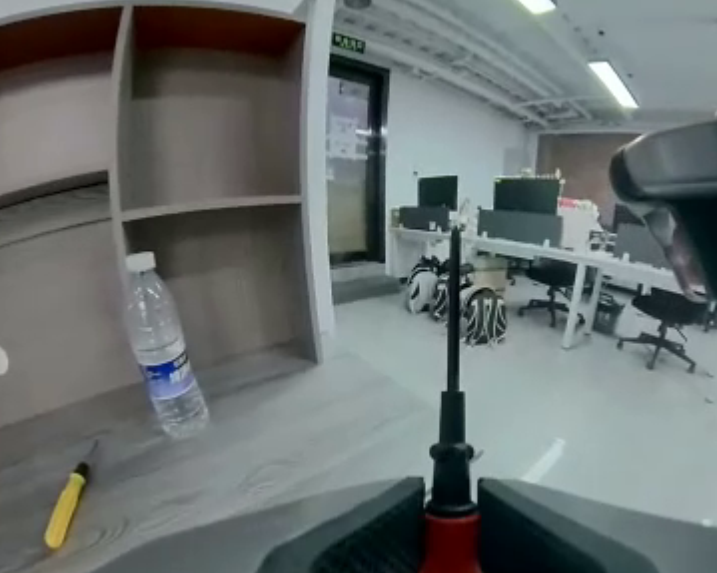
Find a screwdriver and give the pixel.
<446, 566>

